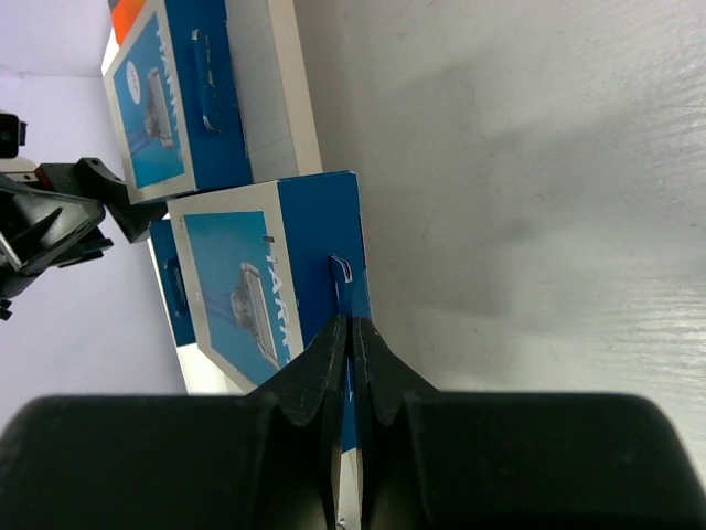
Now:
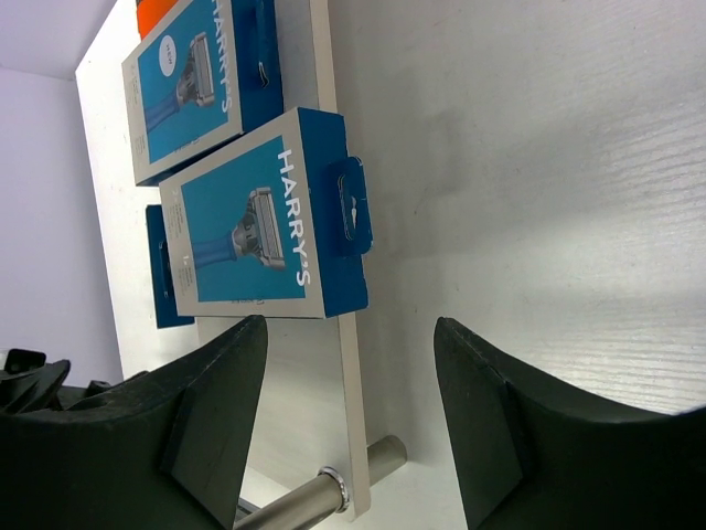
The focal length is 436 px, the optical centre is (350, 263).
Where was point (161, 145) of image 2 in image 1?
[142, 174]
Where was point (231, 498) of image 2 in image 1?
on the gripper
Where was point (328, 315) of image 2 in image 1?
hidden
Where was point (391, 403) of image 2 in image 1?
hidden
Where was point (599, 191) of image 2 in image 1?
[642, 242]
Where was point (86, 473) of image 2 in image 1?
on the gripper
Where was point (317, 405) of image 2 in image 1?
hidden
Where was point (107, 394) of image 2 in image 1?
on the gripper
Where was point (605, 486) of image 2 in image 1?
on the gripper
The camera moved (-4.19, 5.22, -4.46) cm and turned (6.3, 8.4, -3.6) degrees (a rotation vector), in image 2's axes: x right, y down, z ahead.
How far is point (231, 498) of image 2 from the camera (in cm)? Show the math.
In image 1: it moves with the camera, so can't triangulate
Estimated depth ≈ 10.9 cm
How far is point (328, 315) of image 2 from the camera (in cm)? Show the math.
In image 1: hidden, so can't triangulate
Estimated depth ≈ 22.2 cm
